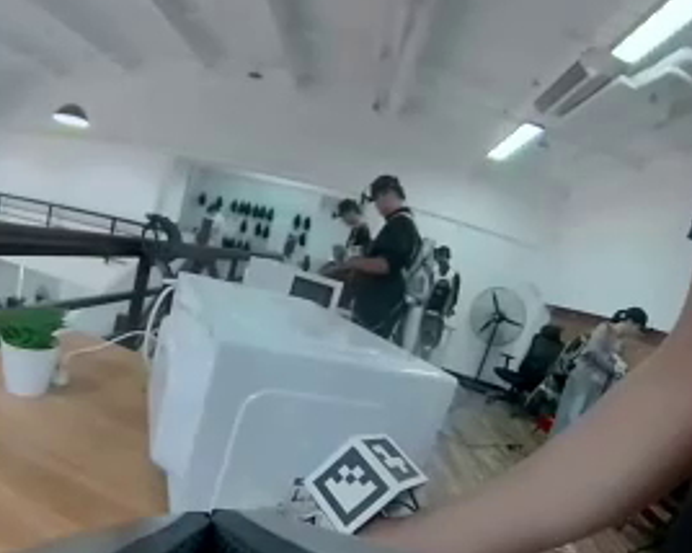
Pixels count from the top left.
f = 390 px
Input: Let me know the depth of the spot at <220, 76>. [centimeters] Don't use digits.
Output: Five hundred twenty-five centimetres.
Input: I want the one farther from the camera, the microwave seen at <280, 386> or the spot at <367, 515>.
Output: The microwave seen at <280, 386>.
Input: Is the spot at <515, 60> nearer to the point the photo was taken from than the spot at <535, 189>?
Output: Yes.
Input: Please tell me the depth of the spot at <156, 45> as seen from the camera. [centimeters] Don't use digits.
Output: Four hundred seventy-five centimetres.
